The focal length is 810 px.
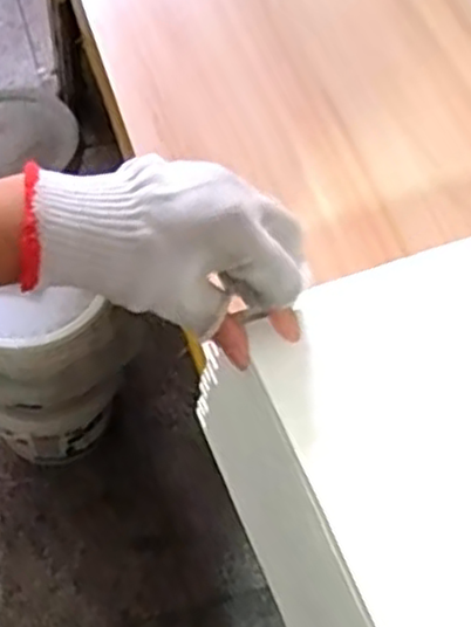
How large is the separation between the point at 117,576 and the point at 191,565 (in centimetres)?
12.5

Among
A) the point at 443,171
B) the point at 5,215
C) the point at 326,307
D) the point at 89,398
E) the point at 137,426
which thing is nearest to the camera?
the point at 5,215

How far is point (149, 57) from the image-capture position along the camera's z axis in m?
0.774

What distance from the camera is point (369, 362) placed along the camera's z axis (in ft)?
1.463

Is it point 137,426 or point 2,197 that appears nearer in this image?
point 2,197

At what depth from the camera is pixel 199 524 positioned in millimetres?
1367

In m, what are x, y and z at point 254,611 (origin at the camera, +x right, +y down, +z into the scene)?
(0.032, 0.491, 1.314)

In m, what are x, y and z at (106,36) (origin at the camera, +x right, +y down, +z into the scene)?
(-0.124, -0.260, 0.781)

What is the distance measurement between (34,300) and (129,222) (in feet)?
2.296

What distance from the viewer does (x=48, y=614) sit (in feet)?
4.143

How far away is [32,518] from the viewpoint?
4.380 ft

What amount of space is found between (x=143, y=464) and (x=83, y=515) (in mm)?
137

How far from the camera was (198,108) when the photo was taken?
0.752 metres

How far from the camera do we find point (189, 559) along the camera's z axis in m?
1.340

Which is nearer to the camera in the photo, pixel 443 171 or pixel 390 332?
pixel 390 332

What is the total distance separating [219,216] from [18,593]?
42.87 inches

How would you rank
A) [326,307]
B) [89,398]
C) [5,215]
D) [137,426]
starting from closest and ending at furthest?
[5,215]
[326,307]
[89,398]
[137,426]

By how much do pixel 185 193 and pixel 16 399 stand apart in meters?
0.811

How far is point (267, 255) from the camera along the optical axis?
0.384m

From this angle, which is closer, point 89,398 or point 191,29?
point 191,29

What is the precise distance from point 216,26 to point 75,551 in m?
0.890

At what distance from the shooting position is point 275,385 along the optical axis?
0.428m

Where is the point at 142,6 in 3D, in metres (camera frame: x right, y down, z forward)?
(-0.091, -0.289, 0.791)
